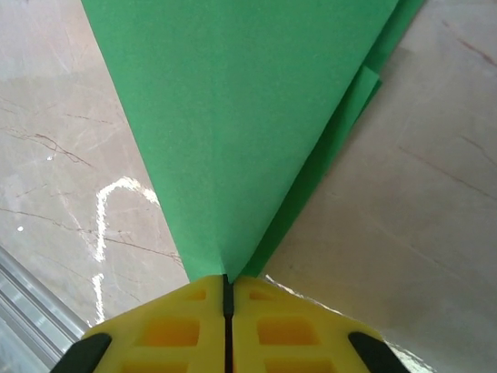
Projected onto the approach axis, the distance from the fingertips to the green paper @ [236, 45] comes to 9 millimeters.
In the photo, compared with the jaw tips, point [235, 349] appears lower.
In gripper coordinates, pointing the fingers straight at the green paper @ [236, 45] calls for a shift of 1 millimeter to the right and 61 millimeters up.
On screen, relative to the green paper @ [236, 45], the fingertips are lower.
